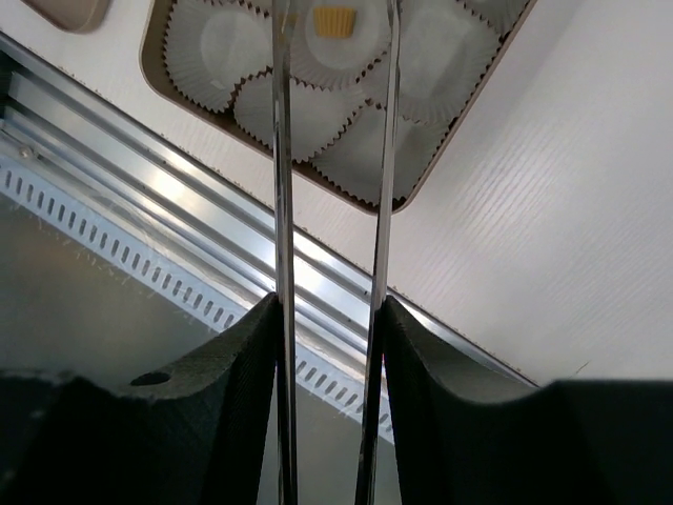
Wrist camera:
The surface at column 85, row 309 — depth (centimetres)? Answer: Roughly 39.6 centimetres from the viewpoint.
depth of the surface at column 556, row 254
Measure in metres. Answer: Roughly 0.291 metres from the viewpoint.
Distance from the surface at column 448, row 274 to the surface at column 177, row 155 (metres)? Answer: Best guess: 0.230 metres.
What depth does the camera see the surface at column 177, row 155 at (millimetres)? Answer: Estimated at 322 millimetres.
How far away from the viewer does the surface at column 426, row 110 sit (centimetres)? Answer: I'd say 25.1 centimetres.
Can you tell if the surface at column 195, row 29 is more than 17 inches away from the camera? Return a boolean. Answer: false
